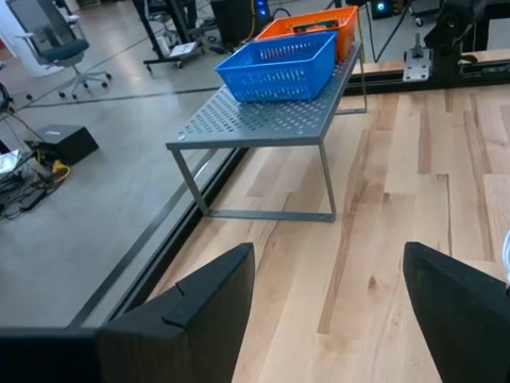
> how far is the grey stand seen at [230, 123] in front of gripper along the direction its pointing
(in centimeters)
~36.8 cm
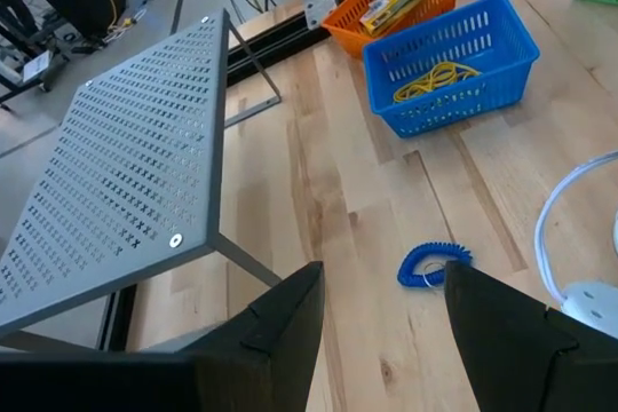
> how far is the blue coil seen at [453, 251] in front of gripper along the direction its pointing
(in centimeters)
~17.7 cm
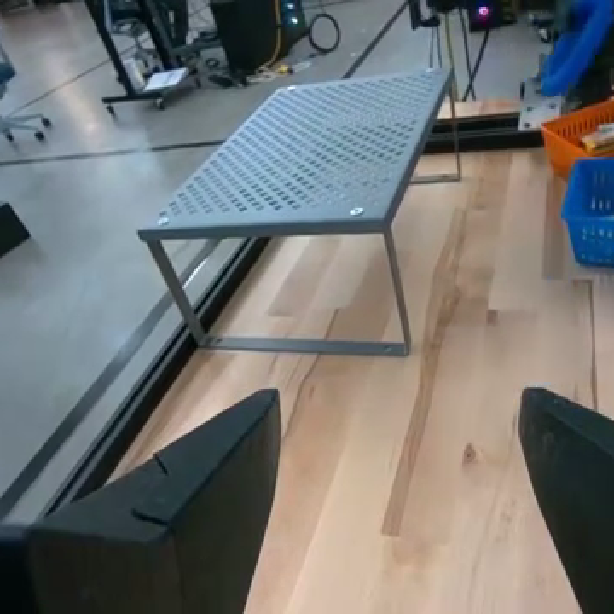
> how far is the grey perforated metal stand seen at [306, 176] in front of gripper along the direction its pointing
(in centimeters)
~38.1 cm
